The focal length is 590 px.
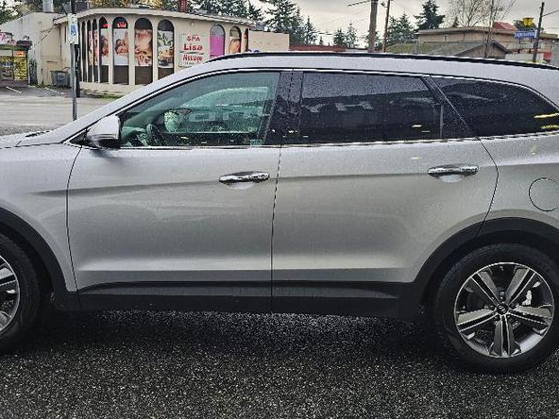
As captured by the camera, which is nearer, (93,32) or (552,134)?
(552,134)

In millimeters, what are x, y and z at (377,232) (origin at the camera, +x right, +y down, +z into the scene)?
(527, 124, 3258)

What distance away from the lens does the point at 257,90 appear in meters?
3.35

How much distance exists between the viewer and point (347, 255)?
3.28 meters

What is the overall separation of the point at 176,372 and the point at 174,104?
151 cm

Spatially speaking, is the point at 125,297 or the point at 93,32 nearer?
the point at 125,297

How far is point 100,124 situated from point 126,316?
1.51 meters

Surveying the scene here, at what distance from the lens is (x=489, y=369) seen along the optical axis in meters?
3.46

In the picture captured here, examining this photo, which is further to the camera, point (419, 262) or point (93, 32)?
point (93, 32)

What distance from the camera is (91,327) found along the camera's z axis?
390cm

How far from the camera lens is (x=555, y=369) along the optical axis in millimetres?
3619

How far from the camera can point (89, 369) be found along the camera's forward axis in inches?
131

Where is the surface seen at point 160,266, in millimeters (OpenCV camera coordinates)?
(-656, 314, 3266)

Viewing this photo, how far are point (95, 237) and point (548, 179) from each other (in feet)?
8.11

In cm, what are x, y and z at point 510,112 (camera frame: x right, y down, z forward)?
(127, -54, 334)

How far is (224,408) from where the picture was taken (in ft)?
9.87

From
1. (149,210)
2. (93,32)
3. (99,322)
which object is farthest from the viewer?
(93,32)

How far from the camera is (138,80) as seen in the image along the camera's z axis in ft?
135

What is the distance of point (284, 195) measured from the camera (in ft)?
10.5

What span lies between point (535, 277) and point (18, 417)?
9.14 ft

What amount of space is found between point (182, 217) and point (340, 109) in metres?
1.05

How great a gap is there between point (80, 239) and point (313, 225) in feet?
4.20

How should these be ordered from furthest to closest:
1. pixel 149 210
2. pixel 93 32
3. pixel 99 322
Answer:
pixel 93 32 > pixel 99 322 > pixel 149 210
